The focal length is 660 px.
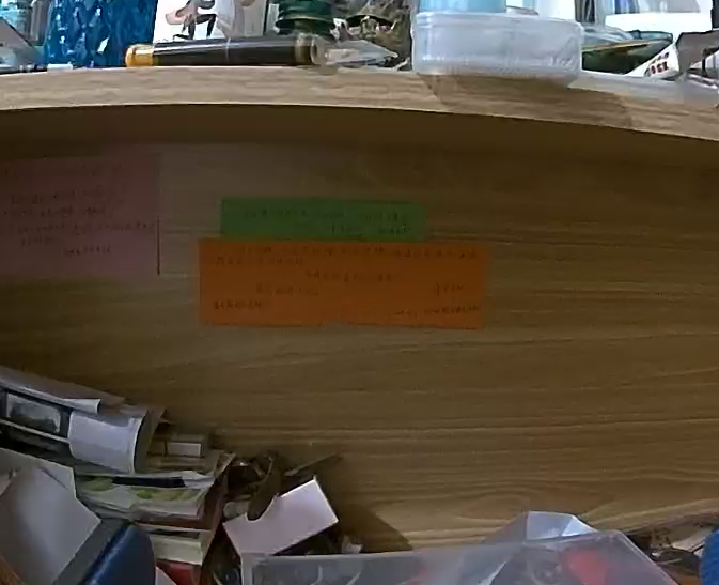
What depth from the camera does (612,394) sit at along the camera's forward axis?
0.495m

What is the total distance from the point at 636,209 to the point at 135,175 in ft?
1.226

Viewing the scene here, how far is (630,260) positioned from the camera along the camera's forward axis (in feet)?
1.573

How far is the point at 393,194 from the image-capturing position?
0.461m

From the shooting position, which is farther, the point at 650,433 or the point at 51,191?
the point at 650,433

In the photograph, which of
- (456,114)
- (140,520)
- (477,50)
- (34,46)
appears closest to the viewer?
(477,50)

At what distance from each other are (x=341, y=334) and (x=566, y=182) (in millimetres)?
201

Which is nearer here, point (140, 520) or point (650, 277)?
point (140, 520)

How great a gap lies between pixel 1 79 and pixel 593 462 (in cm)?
49.0

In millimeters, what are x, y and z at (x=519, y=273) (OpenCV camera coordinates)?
(118, -15, 476)

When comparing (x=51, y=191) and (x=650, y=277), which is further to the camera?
(x=650, y=277)

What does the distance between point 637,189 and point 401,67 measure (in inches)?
11.86

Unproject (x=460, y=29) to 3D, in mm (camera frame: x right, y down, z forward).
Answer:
(35, -95, 221)

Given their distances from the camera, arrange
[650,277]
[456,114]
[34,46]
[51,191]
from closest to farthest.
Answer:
[456,114]
[34,46]
[51,191]
[650,277]

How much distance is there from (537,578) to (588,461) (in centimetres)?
12.2

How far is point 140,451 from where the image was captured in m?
0.393

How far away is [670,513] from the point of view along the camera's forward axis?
51.6 centimetres

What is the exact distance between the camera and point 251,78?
234 millimetres

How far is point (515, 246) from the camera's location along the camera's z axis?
1.550 ft

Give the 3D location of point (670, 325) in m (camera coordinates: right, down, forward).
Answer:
(0.251, 0.025, 0.490)

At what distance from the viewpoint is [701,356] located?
1.626 feet

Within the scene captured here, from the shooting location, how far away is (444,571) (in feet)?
1.289

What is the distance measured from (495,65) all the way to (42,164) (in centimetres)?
35.1
